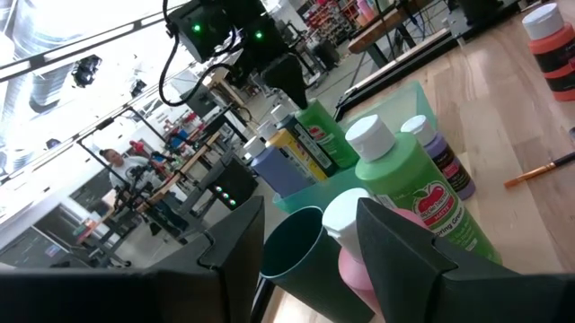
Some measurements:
Prompt: In the camera's image, would moving the dark cup straight to the right head it toward the red bottle at column 552, row 32?
Response: yes

Prompt: With the camera looking straight north, which compass direction, east or west, leads from the dark cup toward the red bottle at column 552, row 32?
Response: east

Prompt: If this photo were turned upside down, which would then appear lower in it: the red bottle at column 552, row 32 or the dark cup?
Response: the red bottle

Prompt: Cutting away the image from the top down, is the green bottle at column 328, row 135 gone before the dark cup?
Response: yes

